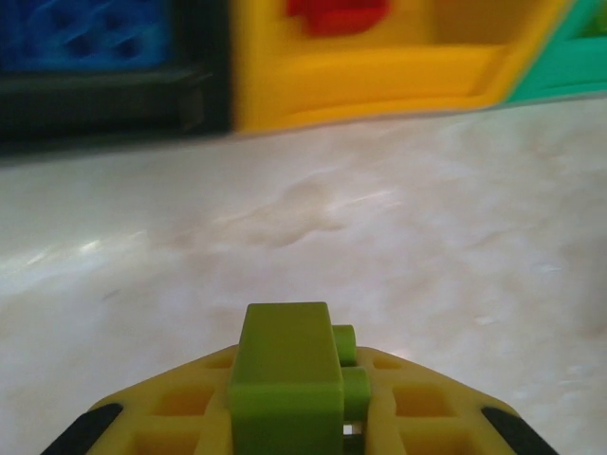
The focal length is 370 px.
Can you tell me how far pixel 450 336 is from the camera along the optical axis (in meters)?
0.206

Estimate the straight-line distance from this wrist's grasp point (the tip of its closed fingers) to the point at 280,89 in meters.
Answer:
0.087

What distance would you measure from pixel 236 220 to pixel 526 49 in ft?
0.451

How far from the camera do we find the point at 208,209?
0.163m

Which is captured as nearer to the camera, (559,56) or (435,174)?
(559,56)

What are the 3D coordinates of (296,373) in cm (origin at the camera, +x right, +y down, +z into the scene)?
(0.0, 2.6, 6.9)

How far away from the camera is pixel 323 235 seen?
180 mm

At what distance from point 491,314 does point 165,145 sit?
0.644 feet

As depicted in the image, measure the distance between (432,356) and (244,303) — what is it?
10.9 centimetres

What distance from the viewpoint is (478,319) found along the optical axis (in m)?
0.211

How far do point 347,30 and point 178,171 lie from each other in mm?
97

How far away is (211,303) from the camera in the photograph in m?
0.166

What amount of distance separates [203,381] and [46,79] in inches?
3.72

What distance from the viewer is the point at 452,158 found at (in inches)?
7.88

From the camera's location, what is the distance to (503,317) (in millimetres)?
217

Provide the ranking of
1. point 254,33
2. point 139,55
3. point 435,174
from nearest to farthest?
point 254,33, point 139,55, point 435,174

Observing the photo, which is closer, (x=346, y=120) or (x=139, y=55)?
(x=139, y=55)

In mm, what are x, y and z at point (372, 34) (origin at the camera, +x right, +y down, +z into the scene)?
(36, -94, 178)

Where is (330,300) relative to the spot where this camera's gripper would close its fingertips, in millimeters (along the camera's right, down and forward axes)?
(16, 0, 90)

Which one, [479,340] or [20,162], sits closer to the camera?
[20,162]

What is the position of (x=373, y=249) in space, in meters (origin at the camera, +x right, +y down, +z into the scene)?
(0.038, 0.010, 0.189)

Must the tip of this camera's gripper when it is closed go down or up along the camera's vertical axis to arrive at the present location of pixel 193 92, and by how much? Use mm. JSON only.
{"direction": "up", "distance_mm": 78}

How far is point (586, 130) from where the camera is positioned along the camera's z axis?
0.750 ft

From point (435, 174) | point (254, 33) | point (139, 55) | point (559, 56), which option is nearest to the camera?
point (254, 33)

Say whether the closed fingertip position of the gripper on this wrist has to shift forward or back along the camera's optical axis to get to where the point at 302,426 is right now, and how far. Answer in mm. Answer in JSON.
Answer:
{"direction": "back", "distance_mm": 27}

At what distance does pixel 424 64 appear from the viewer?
0.141 meters

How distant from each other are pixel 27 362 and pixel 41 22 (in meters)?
0.125
